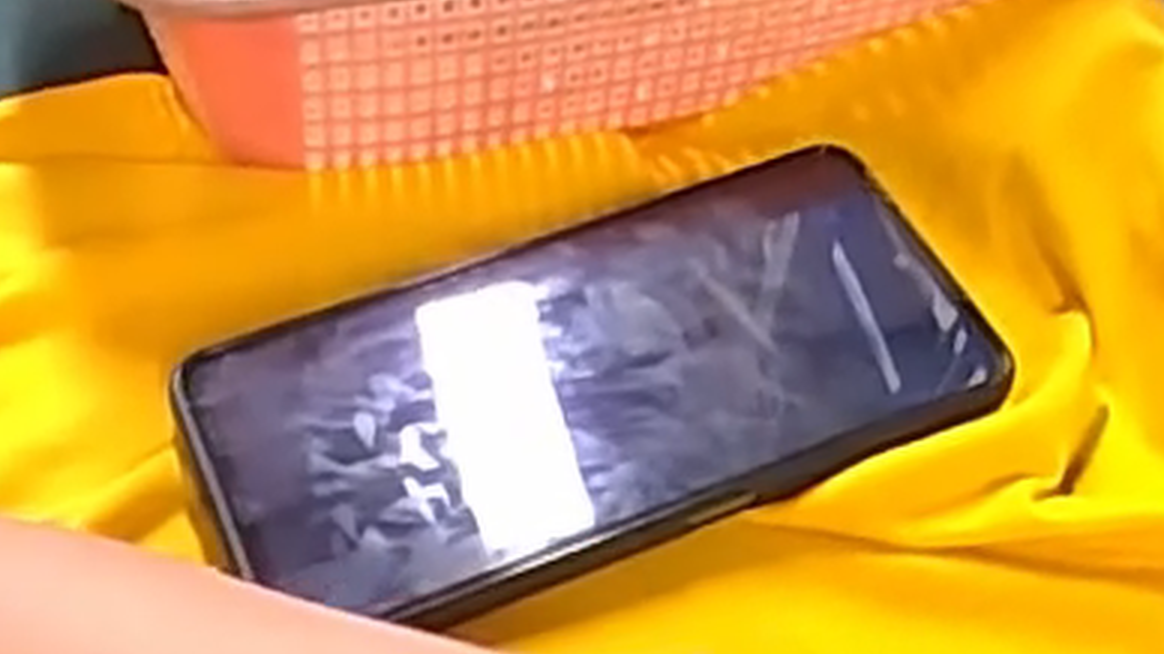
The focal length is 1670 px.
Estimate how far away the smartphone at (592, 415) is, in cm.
34.4
